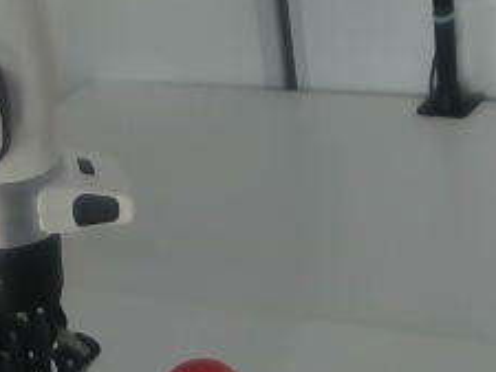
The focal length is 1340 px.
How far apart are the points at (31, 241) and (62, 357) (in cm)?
8.6
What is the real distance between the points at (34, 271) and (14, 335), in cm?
5.8
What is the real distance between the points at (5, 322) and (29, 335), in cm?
2.1
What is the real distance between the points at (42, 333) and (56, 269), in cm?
4.6
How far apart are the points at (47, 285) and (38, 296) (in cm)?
1.0
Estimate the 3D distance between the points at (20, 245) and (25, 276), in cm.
2.1
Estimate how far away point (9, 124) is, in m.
0.823
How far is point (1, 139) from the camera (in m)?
0.802
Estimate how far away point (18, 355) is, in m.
0.948
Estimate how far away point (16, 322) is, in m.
0.939
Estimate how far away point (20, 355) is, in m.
0.947
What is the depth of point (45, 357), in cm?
97.1
